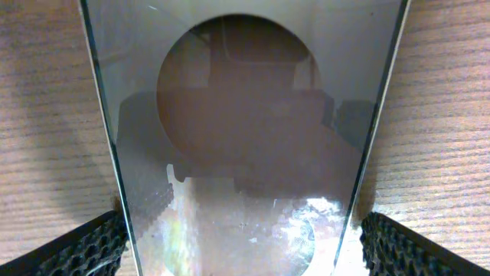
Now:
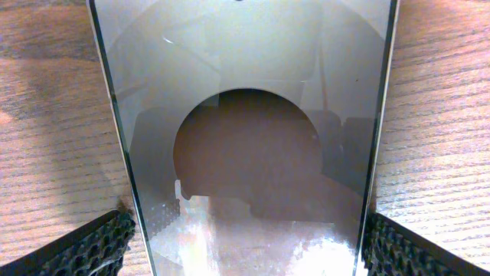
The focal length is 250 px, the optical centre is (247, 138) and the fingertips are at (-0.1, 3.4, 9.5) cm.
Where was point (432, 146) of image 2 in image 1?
[436, 106]
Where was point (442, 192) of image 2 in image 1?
[438, 156]
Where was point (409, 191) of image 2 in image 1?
[405, 154]
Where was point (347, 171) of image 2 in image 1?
[348, 125]
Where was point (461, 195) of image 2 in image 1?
[457, 160]
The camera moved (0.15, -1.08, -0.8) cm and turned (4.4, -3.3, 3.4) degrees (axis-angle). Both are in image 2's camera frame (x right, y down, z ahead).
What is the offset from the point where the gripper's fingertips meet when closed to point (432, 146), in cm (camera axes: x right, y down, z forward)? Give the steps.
In image 1: (436, 106)
Lens distortion: small
With the camera's turn undone = (436, 106) rotated by (-4.4, 3.3, -3.4) degrees = (456, 112)
Disparity in y = 112 - 146 = -34 px
Pixels from centre = 112 - 138 = -26 px
Depth = (focal length · move down - pixels from centre · move ahead) / disparity = (250 · (-1.08) - (-26) · (-0.8)) / (-34) = (-270 - 20.8) / (-34) = -290.8 / (-34) = 8.6 cm
Right of the camera = (x - centre x) · depth / focal length = (432 - 247) · 8.6 / 250 = 6.4 cm
Down from the camera = (y - centre y) · depth / focal length = (146 - 138) · 8.6 / 250 = 0.3 cm
From the fingertips = (right, down, depth) - fingertips = (6.4, 0.3, 8.6) - (-0.1, 3.4, 9.5) = (6.5, -3.1, -0.9) cm
Is that point where the fingertips would close? no
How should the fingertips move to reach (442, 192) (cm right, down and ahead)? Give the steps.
In image 1: (438, 156)
Lens distortion: small
With the camera's turn undone = (438, 156) rotated by (-4.4, 3.3, -3.4) degrees = (465, 164)
Disparity in y = 164 - 192 = -28 px
Pixels from centre = 164 - 138 = 26 px
Depth = (focal length · move down - pixels from centre · move ahead) / disparity = (250 · (-1.08) - 26 · (-0.8)) / (-28) = (-270 - (-20.8)) / (-28) = -249.2 / (-28) = 8.9 cm
Right of the camera ≈ 7.1 cm
Down from the camera ≈ 1.9 cm
From the fingertips = (right, down, depth) - fingertips = (7.1, 1.9, 8.9) - (-0.1, 3.4, 9.5) = (7.2, -1.5, -0.6) cm
Is that point where the fingertips would close? no
